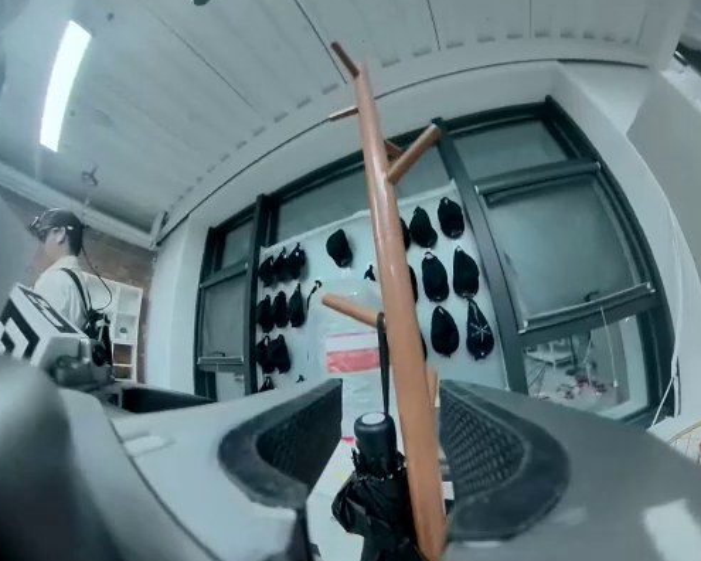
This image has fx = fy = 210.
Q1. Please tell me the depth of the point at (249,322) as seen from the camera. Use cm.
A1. 159.5 centimeters.

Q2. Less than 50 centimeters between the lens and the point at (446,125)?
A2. No.

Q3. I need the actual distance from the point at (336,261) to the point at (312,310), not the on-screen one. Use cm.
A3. 79.4 centimeters.

